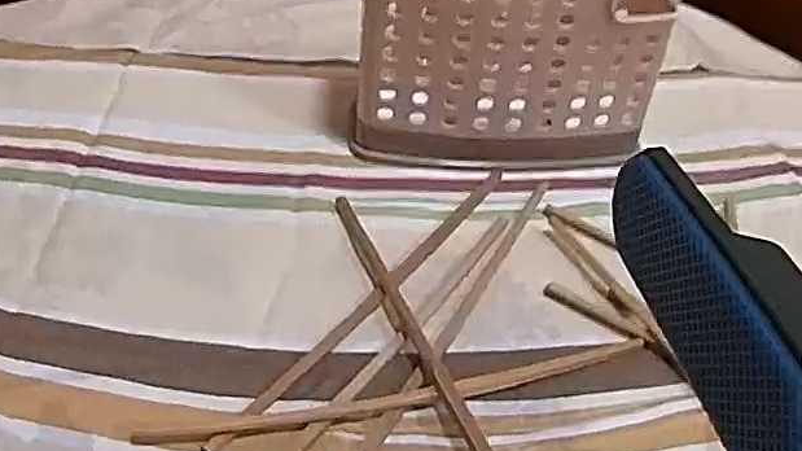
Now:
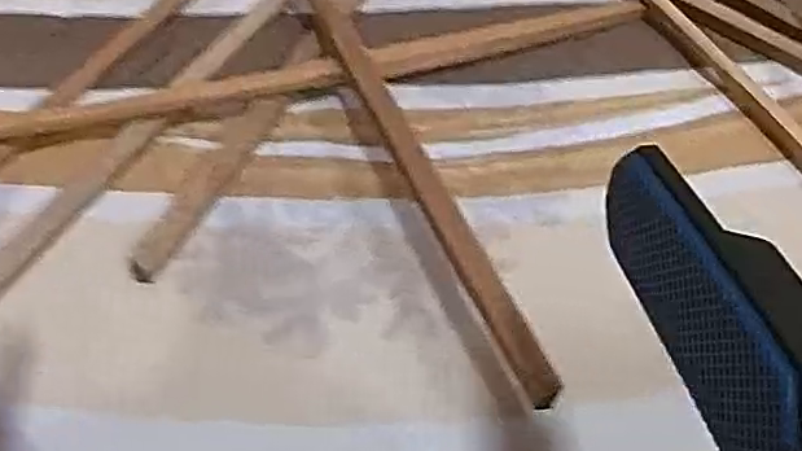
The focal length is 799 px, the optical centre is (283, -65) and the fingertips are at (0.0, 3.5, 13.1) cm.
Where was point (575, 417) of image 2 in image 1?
out of view
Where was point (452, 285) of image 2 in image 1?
out of view
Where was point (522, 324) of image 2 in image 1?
out of view
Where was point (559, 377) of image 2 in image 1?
out of view
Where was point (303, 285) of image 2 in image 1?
out of view
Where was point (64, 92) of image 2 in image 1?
[261, 401]
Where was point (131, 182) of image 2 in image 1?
out of view
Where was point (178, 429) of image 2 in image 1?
out of view
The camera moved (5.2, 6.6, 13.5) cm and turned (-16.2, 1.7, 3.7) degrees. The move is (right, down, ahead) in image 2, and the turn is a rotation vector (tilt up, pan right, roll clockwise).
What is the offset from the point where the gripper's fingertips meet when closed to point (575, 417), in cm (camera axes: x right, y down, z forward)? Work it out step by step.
Same point in image 1: out of view, so can't triangulate
Depth ≈ 14.0 cm
Right of the camera ≈ 6.3 cm
Down from the camera ≈ 10.3 cm
Offset = (right, down, depth) - fingertips = (6.3, 10.3, 14.0) - (0.0, 3.5, 13.1) = (6.3, 6.8, 0.9) cm
If I closed now, would that point be between the fingertips? no
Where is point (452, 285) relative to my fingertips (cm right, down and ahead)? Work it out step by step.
Same point in image 1: out of view, so can't triangulate
Depth ≈ 16.8 cm
Right of the camera ≈ 3.9 cm
Down from the camera ≈ 8.0 cm
Offset = (right, down, depth) - fingertips = (3.9, 8.0, 16.8) - (0.0, 3.5, 13.1) = (3.9, 4.5, 3.7) cm
If I closed now, would that point be between the fingertips? no
